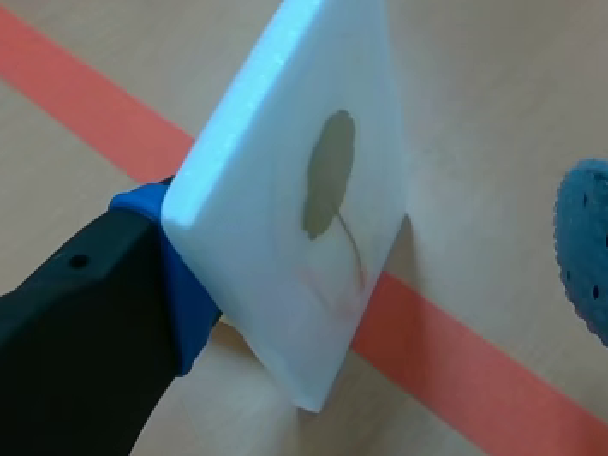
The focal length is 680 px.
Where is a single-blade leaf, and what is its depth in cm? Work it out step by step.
Location: (333, 155)
Opposite edges: (312, 239), (344, 109)
Apparent size = sqrt((344 - 312)^2 + (239 - 109)^2) = 134 px
Actual size ≈ 2.3 cm
Distance = focal length * actual size / apparent size = 680 * 2.3 / 134 = 11.7 cm
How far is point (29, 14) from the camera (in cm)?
22.9
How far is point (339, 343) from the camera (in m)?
0.143
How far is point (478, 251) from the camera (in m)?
0.162
